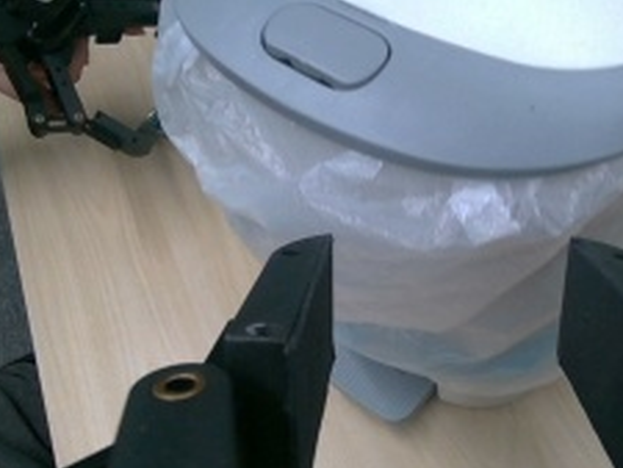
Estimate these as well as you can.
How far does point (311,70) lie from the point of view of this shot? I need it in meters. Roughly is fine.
0.17 m

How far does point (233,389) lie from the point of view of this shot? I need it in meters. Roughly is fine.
0.07 m

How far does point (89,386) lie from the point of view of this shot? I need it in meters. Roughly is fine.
0.41 m

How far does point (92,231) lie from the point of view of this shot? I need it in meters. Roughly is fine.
0.48 m

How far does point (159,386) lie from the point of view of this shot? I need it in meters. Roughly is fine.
0.07 m

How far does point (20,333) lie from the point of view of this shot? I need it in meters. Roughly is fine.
1.18 m

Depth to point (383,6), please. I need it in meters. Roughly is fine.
0.17 m

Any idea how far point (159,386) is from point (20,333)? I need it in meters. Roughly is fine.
1.24 m

